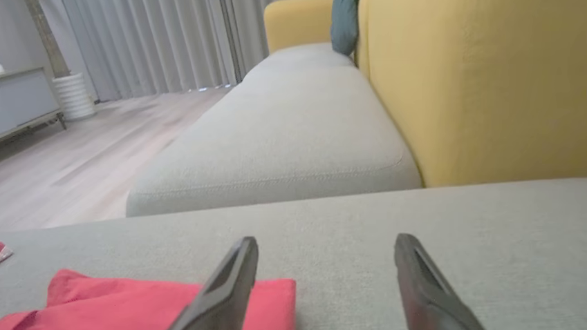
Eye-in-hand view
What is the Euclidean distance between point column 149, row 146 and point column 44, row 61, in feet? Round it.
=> 6
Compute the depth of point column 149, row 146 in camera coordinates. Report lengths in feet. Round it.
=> 7
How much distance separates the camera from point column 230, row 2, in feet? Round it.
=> 12
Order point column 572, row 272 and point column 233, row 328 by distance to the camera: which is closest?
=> point column 233, row 328
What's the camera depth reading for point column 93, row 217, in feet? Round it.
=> 4
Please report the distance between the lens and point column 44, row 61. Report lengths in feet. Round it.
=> 11
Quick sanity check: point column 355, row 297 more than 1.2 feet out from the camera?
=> no
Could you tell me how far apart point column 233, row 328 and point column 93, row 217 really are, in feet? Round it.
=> 5
